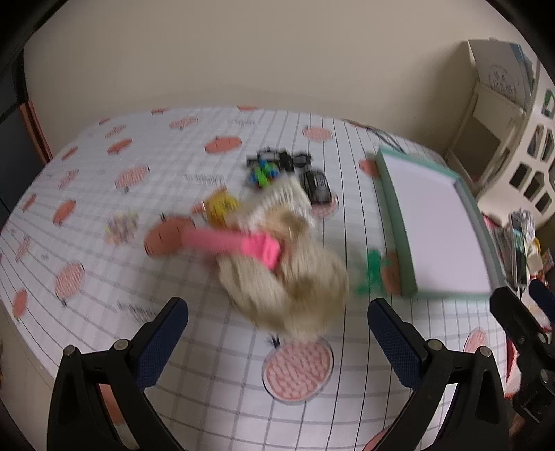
1. i need the depth for the surface at (314,404)
About 0.150m.
2. I need the actual distance from the surface at (325,264) to the surface at (266,166), not the on-screen one.
That's roughly 0.155m.
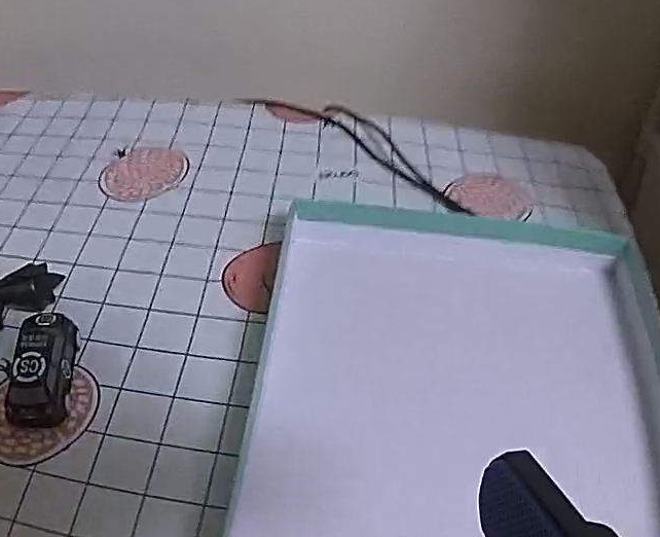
3. i need the depth for the surface at (495,303)
About 0.380m.
4. I need the actual distance from the surface at (189,326) to the surface at (140,285), not the on-screen one.
That's roughly 0.046m.
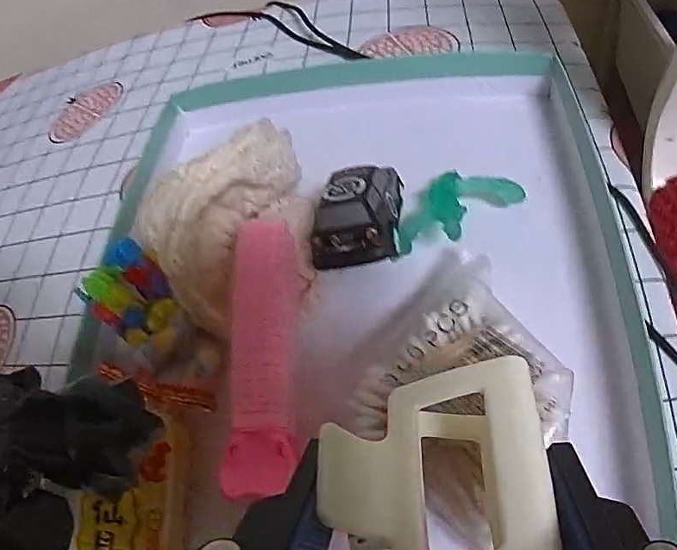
5. i need the depth for the surface at (559,301)
About 0.209m.
6. I need the actual distance from the surface at (244,486) to the surface at (583,140), not the on-screen one.
That's roughly 0.208m.
